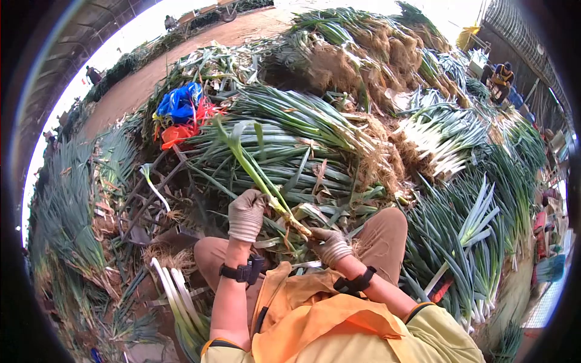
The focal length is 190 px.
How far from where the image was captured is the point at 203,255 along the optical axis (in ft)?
1.531

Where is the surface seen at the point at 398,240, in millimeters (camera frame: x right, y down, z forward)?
(304, 161, 484)

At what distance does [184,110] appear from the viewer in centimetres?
95.0

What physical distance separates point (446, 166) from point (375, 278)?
1059 mm

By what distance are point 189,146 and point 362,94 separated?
1252 millimetres

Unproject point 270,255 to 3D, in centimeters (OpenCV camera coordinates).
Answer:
(-13.3, 33.8, 86.7)

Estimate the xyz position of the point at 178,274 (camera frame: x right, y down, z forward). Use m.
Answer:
(-0.542, 0.402, 0.659)

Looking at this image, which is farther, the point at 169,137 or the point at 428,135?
the point at 428,135

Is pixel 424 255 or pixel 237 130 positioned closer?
pixel 237 130

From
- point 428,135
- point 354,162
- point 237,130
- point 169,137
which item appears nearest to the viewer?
point 237,130

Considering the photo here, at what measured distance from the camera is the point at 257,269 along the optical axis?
37.6 cm

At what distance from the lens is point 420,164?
1003mm

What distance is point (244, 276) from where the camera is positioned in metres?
0.332

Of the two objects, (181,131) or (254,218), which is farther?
(181,131)

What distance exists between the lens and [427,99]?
4.027ft

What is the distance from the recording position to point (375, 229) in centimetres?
53.4

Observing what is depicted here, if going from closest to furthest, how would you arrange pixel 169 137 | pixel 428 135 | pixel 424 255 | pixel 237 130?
pixel 237 130 < pixel 424 255 < pixel 169 137 < pixel 428 135

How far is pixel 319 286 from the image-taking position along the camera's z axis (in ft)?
1.345

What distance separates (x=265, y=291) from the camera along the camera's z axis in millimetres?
437

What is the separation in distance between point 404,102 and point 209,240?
177.2 centimetres

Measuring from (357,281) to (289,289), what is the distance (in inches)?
7.64

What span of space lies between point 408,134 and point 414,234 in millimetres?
717

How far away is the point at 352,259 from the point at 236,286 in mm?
248
